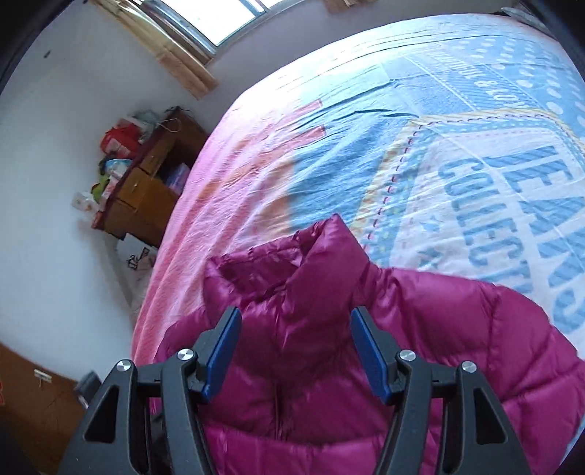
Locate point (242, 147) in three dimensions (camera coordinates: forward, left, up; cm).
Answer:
(42.7, 10.8, 21.5)

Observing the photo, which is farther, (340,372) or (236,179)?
(236,179)

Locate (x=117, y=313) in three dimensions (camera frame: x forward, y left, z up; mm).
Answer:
(1205, 1283, -462)

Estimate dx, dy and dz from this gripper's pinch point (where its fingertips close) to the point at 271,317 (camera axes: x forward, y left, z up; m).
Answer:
(0.021, 0.017, -0.010)

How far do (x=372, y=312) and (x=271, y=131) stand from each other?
37.9cm

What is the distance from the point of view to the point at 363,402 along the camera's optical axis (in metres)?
0.12

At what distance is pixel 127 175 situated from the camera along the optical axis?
107.4cm

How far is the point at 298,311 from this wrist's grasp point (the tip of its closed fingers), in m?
0.01

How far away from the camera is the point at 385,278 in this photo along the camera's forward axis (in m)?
0.14

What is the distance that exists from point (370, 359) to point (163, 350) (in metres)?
0.27

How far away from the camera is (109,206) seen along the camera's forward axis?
40.22 inches

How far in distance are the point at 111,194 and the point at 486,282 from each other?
5.006 feet

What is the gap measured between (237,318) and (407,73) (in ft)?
1.36

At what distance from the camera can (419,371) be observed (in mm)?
62

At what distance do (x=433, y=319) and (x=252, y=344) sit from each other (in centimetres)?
12.9

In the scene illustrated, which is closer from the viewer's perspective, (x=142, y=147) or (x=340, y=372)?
(x=340, y=372)

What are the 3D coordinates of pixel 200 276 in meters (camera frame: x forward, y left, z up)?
(0.280, 0.125, -0.036)

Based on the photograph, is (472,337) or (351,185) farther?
(351,185)

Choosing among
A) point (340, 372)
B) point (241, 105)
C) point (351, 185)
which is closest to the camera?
point (340, 372)

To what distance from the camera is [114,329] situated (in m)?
1.15

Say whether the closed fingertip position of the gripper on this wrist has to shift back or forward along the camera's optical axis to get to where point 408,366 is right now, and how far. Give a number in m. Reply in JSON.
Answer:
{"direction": "back", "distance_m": 0.064}

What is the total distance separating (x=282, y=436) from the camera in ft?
0.43

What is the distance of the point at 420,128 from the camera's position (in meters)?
0.20

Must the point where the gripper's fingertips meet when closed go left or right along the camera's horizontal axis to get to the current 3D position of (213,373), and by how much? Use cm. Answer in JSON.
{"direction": "left", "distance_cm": 3.2}

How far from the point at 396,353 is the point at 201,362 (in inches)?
2.95

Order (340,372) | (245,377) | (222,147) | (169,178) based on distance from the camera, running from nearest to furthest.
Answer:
(340,372)
(245,377)
(222,147)
(169,178)

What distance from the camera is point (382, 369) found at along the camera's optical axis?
69 millimetres
